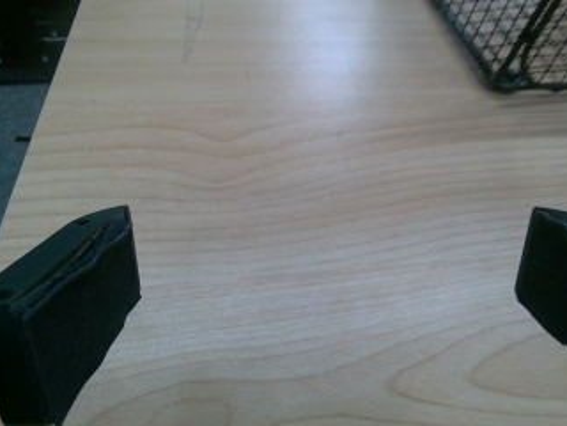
What distance is there between the spot at [528, 141] and the spot at [491, 176] in m? Round it.
0.04 meters

Distance from camera to the spot at [452, 355]: does it exceed 0.1 meters? Answer yes or no.
Yes

What's the camera depth reading for the spot at [427, 146] in m? Round it.
0.21 meters

Work out how far the spot at [498, 224] is from the camera's viewpoint. (in m) Round it.
0.19 meters

Is the spot at [477, 320] nearer the camera than the spot at [528, 141] is? Answer yes or no.
Yes

Camera-to-spot at [250, 93] range in m? Round it.
0.23 meters

